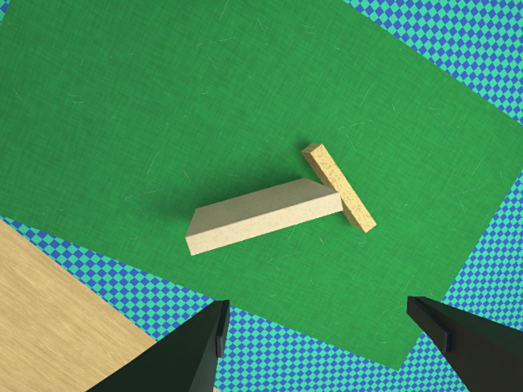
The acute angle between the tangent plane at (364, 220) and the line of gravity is 90 degrees.
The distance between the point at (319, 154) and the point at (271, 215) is 11.6cm.
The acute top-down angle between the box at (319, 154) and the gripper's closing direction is 54 degrees.
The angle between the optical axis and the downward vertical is 13 degrees.
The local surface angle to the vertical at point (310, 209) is 90 degrees.
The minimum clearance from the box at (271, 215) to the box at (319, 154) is 1.5cm.
